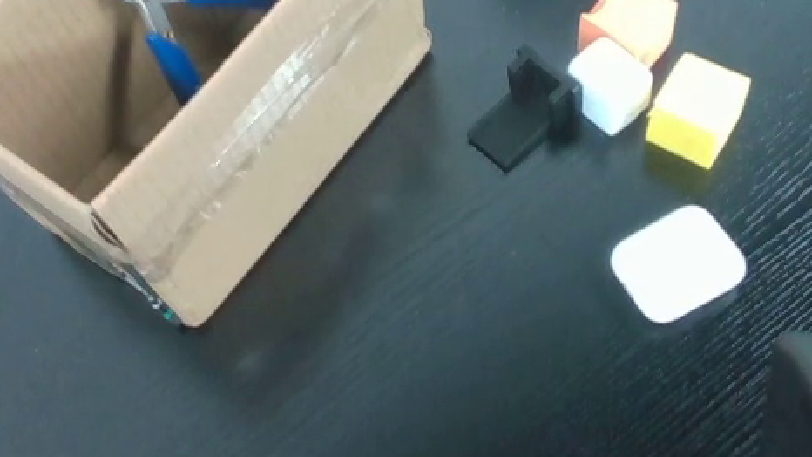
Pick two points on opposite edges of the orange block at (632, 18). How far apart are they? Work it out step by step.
Physical span ≈ 4.0 cm
Endpoints: (592, 10), (673, 26)
Span in the image = √((673 − 592)² + (26 − 10)²) = 83 px
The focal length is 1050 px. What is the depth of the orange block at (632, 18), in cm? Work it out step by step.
Distance from the camera = focal length × physical span / span in the image = 1050 × 4.0 / 83 = 50.6 cm
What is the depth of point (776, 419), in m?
0.096
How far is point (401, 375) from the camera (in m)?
0.477
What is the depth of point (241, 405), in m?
0.478
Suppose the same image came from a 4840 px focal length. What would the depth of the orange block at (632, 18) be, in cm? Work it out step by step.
Distance from the camera = focal length × physical span / span in the image = 4840 × 4.0 / 83 = 233.3 cm
